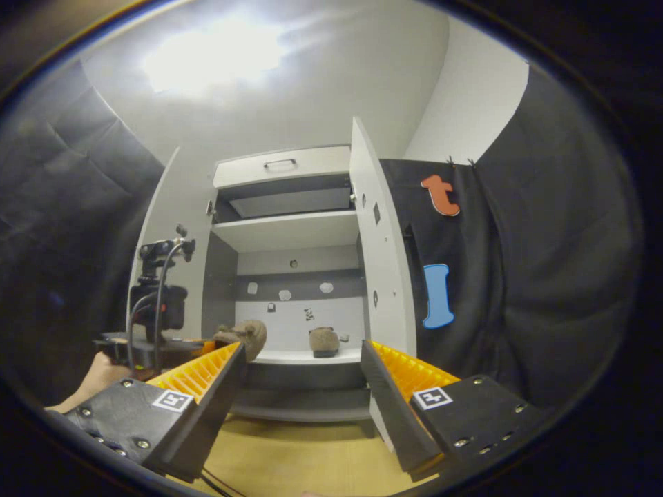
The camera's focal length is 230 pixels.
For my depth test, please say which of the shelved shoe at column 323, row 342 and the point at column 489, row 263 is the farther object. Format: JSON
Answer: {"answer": "point at column 489, row 263"}
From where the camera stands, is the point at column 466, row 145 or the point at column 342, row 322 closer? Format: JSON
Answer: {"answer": "point at column 342, row 322"}
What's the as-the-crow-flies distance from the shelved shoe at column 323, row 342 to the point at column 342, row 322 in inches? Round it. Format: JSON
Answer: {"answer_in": 11}
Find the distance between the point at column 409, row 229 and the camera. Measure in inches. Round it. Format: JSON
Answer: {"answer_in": 39}
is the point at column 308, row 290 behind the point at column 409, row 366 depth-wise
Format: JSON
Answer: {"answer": true}
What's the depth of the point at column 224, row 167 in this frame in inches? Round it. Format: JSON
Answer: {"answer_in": 29}
